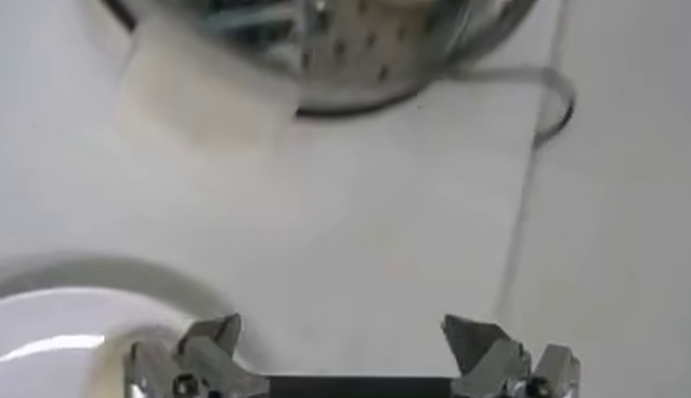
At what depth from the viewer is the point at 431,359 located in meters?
0.488

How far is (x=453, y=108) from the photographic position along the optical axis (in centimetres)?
52.6

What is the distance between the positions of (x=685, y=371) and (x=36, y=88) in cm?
67.9

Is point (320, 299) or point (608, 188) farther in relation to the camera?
point (608, 188)

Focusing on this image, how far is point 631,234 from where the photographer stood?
57.9 centimetres

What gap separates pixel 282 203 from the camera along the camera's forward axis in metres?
0.451

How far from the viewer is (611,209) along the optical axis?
0.573 m

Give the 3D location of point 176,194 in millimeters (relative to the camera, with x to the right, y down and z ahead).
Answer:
(-135, -3, 419)

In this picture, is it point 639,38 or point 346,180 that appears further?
point 639,38

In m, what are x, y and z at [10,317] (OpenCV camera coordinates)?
(-0.229, 0.081, 0.351)

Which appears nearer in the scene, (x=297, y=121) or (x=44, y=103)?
(x=44, y=103)

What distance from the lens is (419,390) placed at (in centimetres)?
16.3

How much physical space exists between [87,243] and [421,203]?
0.287 metres

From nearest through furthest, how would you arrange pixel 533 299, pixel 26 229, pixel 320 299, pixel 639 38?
pixel 26 229
pixel 320 299
pixel 533 299
pixel 639 38

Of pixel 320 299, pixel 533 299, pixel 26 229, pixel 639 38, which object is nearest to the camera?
pixel 26 229

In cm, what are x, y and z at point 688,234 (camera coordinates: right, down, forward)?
(37.8, 3.9, 60.5)

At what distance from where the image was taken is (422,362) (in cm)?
48.5

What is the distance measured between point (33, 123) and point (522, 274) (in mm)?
452

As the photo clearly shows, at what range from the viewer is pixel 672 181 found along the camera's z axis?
0.606 metres

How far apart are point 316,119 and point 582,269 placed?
1.023ft

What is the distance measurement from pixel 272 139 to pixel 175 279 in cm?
14.1

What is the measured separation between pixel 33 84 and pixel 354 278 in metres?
0.300

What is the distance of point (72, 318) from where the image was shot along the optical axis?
371mm
